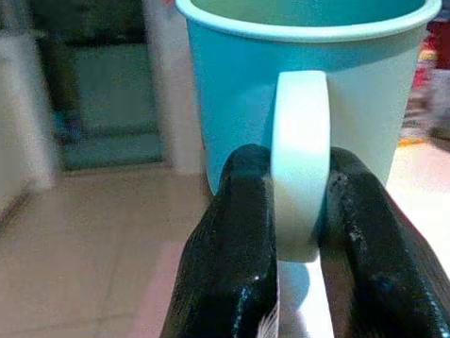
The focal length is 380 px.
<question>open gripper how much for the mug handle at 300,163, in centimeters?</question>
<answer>1.2 cm.</answer>
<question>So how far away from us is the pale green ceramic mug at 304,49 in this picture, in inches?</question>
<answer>3.7 in.</answer>
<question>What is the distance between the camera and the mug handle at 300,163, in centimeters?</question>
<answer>7.7 cm.</answer>
